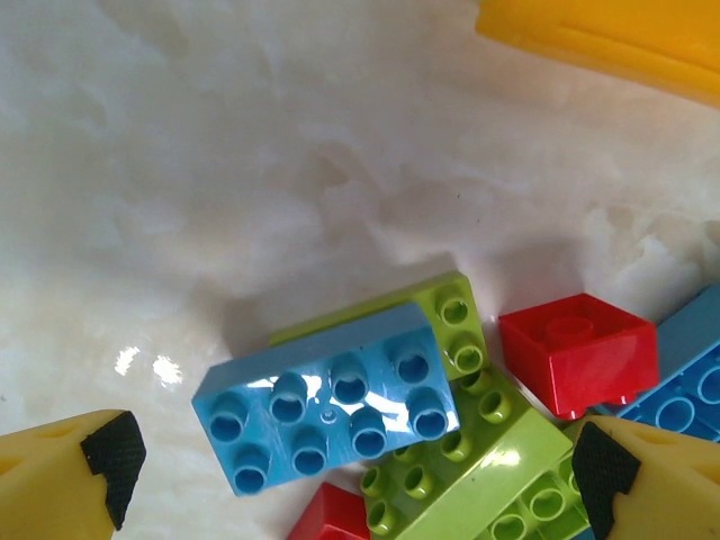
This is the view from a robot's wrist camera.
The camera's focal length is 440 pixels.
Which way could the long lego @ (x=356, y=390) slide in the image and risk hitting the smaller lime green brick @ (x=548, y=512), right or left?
right
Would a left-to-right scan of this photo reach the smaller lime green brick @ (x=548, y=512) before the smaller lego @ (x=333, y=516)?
no
